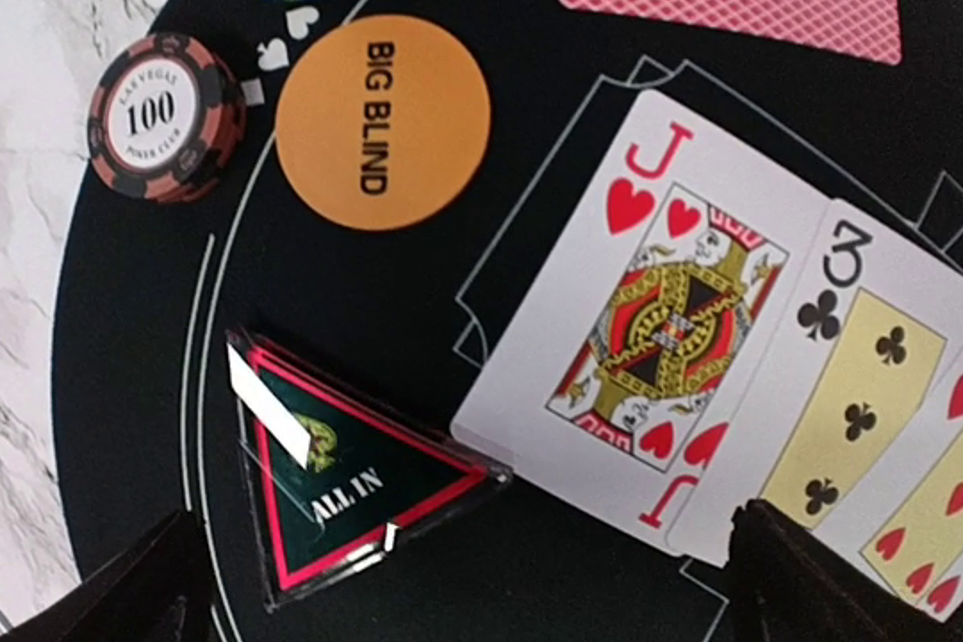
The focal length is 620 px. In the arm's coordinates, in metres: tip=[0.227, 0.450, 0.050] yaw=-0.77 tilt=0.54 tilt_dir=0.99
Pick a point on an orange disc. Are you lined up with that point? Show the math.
Orange disc: pixel (382, 106)
Going straight down, the gripper lands at: (485, 493)
Error right in the picture: about -0.022 m
Error up in the picture: about 0.084 m
Picture right, in the arm's axes = (cos(yaw), sin(yaw)) = (cos(-0.77), sin(-0.77)) = (0.718, -0.696)
Picture up, in the arm's axes = (-sin(yaw), cos(yaw)) = (0.696, 0.718)
Move = error right * picture right + error up * picture up = -0.022 * (0.718, -0.696) + 0.084 * (0.696, 0.718) = (0.043, 0.076) m
Goal = tip + move = (0.227, 0.450) + (0.043, 0.076) = (0.270, 0.526) m
Length of the move = sqrt(0.043^2 + 0.076^2) = 0.087 m
Lined up (within 0.02 m)? 0.087 >= 0.02, so no
